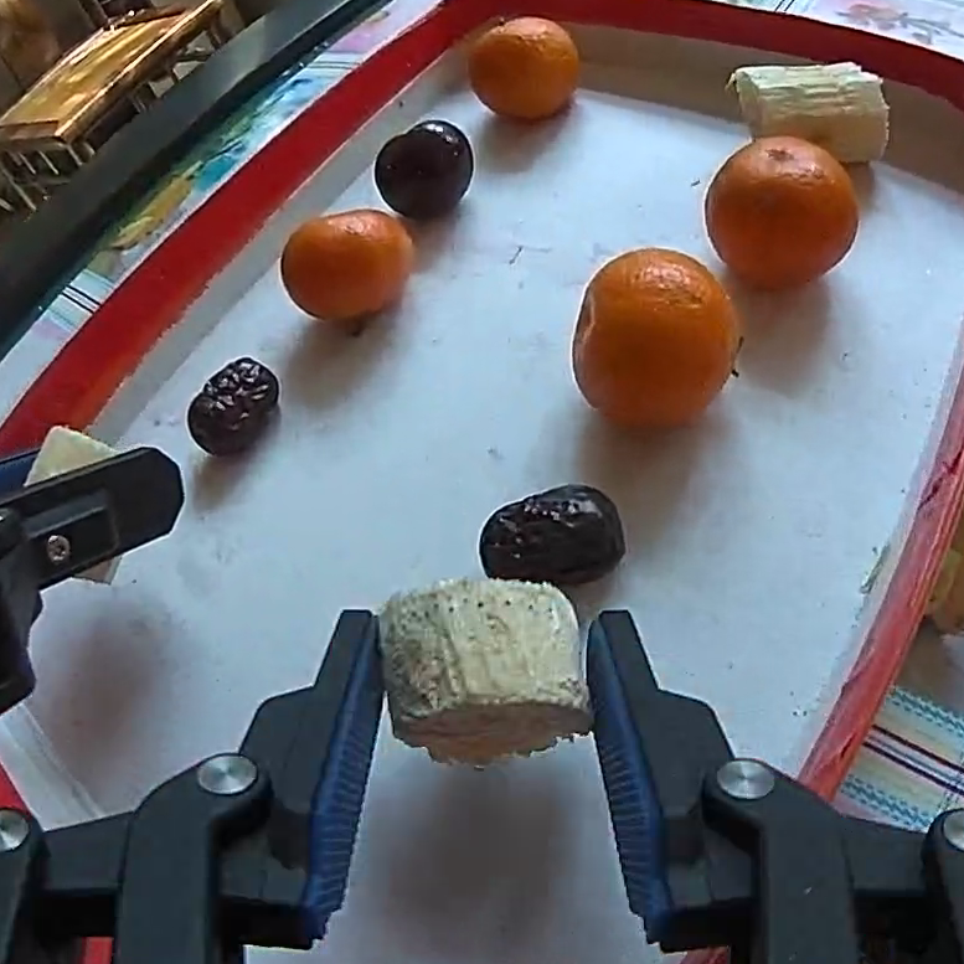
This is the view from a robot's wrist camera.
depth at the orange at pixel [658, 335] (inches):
5.5
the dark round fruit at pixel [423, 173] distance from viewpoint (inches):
8.0
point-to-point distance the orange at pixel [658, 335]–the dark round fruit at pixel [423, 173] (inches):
3.8
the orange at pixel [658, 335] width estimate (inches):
1.3
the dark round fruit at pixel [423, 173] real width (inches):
1.1
